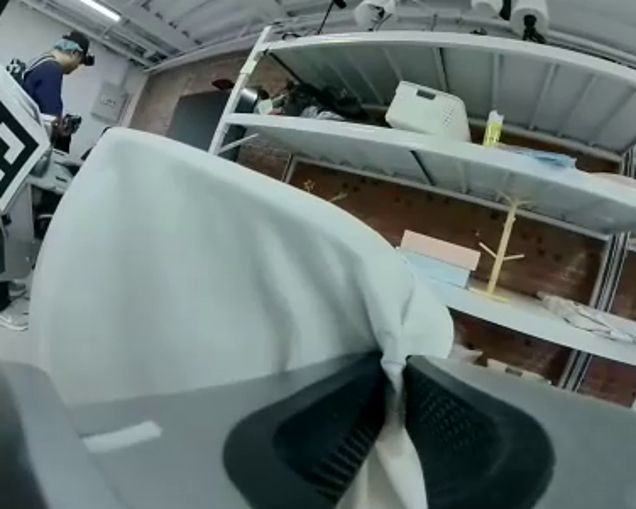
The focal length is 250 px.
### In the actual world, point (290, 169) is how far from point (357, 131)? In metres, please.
0.989 m

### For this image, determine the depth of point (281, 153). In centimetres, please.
185.1 cm

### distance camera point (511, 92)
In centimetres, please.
70.5 cm

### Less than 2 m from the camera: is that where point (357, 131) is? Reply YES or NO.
YES

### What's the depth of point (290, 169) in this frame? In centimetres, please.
171.4 cm

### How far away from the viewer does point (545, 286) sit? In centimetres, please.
90.8 cm

